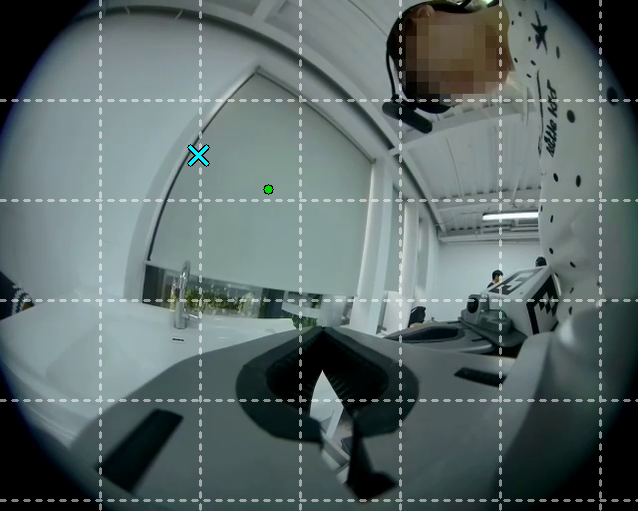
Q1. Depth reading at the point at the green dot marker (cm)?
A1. 83.8

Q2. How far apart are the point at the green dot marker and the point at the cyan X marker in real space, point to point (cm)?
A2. 44.2

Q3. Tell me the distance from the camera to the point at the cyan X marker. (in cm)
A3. 57.6

